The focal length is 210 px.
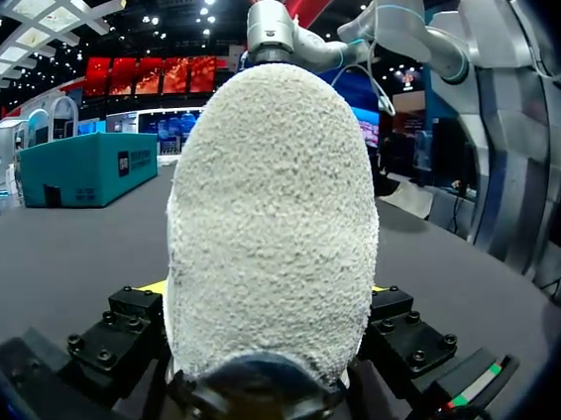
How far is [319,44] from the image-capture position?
1.324 feet

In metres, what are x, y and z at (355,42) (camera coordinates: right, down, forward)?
(0.278, -0.593, 0.534)

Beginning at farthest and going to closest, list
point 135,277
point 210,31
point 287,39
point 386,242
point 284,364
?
1. point 210,31
2. point 287,39
3. point 386,242
4. point 135,277
5. point 284,364

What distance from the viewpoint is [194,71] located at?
4162 millimetres

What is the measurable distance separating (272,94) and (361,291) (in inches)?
2.27

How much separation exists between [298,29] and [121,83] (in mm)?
5917

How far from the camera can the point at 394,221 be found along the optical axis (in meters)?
0.33

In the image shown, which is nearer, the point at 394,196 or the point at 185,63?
the point at 394,196

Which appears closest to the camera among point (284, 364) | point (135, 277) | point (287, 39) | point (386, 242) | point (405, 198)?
point (284, 364)

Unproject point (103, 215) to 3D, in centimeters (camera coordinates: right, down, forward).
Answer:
(-29.3, 1.2, 25.8)

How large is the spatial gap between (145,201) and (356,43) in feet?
2.67

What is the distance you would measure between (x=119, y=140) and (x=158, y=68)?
18.369ft

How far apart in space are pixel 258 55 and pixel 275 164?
0.34 m

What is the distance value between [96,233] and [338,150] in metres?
0.30

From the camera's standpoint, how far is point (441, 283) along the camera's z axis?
6.23 inches

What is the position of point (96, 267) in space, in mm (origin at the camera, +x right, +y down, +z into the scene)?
(-177, 59, 140)

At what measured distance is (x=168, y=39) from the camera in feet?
11.44

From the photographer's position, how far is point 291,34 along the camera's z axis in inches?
13.04

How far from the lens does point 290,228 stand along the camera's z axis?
0.05 m

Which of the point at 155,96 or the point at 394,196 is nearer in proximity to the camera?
the point at 394,196

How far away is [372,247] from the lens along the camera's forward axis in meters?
0.05

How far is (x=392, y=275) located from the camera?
180 millimetres

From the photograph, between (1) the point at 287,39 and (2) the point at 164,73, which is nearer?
(1) the point at 287,39
